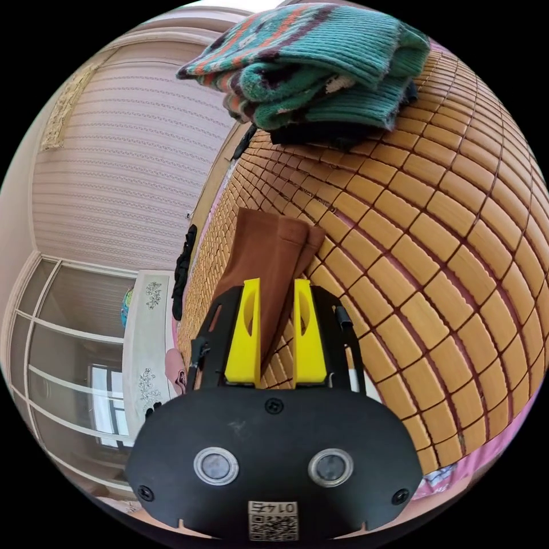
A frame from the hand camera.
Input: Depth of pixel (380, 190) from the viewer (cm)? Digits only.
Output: 10.5
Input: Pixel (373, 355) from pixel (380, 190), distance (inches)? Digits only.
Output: 5.2
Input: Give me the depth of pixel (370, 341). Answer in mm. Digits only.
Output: 101
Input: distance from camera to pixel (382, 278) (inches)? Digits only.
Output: 4.0
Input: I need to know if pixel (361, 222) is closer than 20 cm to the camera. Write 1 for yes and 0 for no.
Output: 1
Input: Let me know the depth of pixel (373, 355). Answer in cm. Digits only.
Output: 9.6
